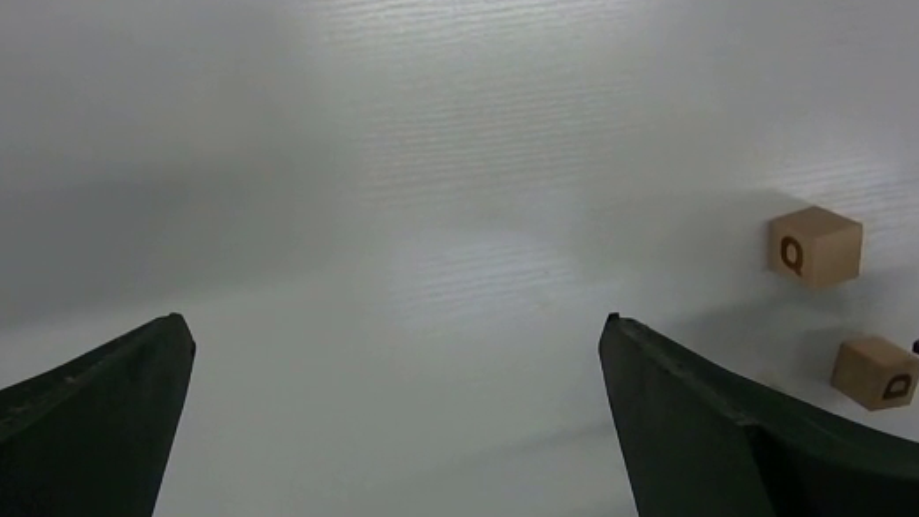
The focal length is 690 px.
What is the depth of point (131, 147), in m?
0.256
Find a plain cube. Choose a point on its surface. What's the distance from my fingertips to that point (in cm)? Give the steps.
Where the fingertips would meet: at (391, 332), depth: about 14.9 cm
Plain cube: at (814, 244), depth: about 33.3 cm
Forward = object depth - fingertip depth = 33.3 - 14.9 = 18.4 cm
Right of the fingertips: about 19.6 cm
Down from the fingertips: about -1.9 cm
Distance = sqrt(forward^2 + right^2 + down^2) = sqrt(18.4^2 + 19.6^2 + (-1.9)^2) = 27.0 cm
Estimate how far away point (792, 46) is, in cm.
32.0
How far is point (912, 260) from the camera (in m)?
0.396
